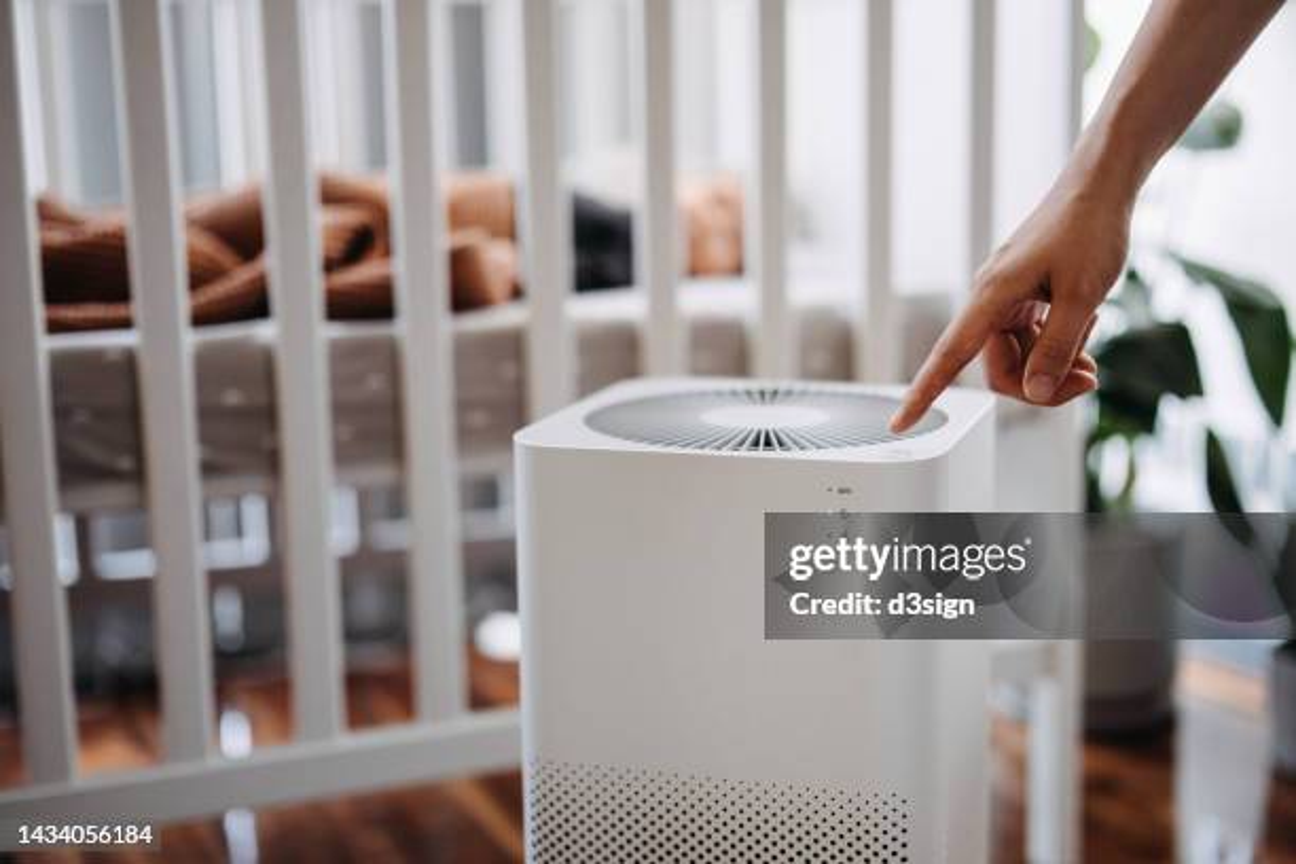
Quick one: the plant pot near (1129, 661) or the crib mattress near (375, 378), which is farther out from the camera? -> The plant pot.
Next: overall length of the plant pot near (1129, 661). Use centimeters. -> My estimate is 22.0 cm.
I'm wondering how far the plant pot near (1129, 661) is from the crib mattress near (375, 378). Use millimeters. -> The distance is about 946 mm.
